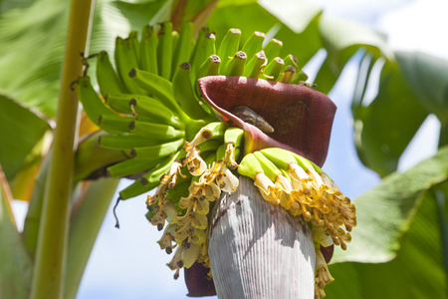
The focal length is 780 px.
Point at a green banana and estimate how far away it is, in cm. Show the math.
Position in the image: (143, 108)
Opposite edges: (106, 97), (182, 125)
Size in pixels = √((182 − 106)² + (125 − 97)²) = 81 px
Real size ≈ 9.5 cm
Depth = focal length × real size ÷ size in pixels = 780 × 9.5 ÷ 81 = 91.5 cm
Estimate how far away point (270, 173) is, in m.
0.796
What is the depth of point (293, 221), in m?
0.774
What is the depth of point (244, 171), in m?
0.795
